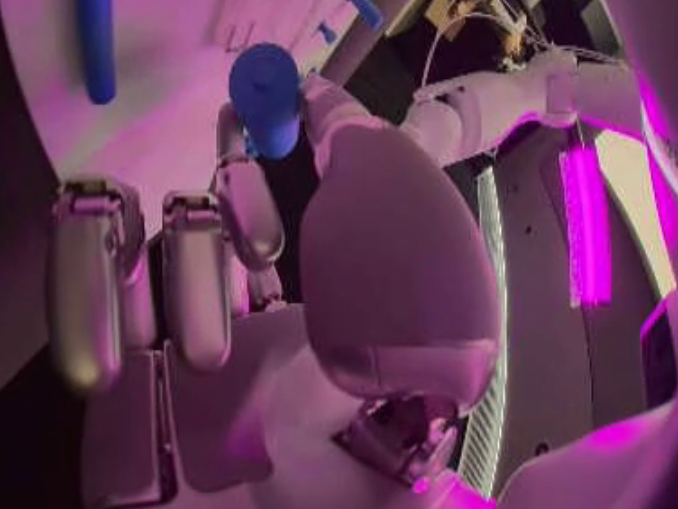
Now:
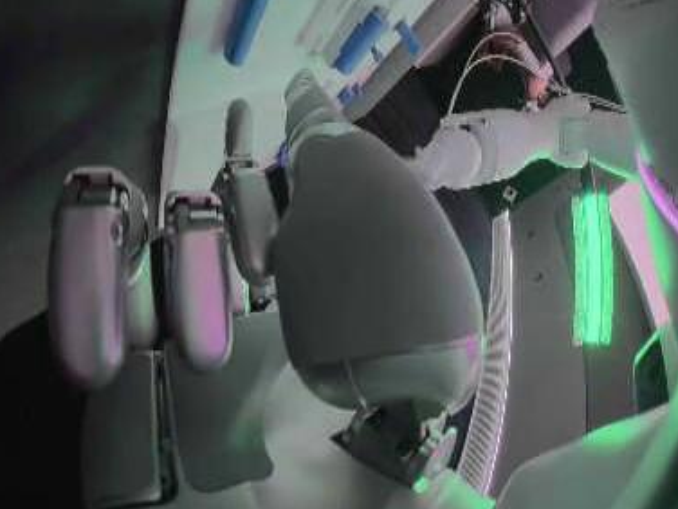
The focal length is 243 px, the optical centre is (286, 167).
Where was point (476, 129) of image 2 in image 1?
[454, 98]
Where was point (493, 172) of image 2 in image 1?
[476, 143]
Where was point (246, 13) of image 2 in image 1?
[87, 34]
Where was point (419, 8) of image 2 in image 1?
out of view
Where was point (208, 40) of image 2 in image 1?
[67, 77]
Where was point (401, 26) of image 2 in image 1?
out of view
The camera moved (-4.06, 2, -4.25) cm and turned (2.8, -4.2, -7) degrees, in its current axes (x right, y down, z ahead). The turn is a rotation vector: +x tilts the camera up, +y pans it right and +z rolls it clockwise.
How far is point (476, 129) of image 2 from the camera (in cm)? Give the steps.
Same point in image 1: (454, 98)
Lens distortion: too large to triangulate
Depth ≈ 35.0 cm
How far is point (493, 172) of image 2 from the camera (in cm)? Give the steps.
Same point in image 1: (476, 143)
Lens distortion: too large to triangulate
Depth ≈ 34.1 cm
